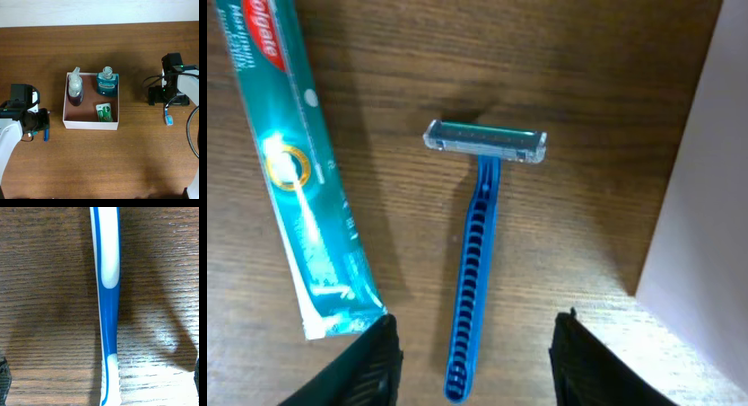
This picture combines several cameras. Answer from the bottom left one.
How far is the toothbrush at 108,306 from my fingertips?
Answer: 4.0 cm, roughly.
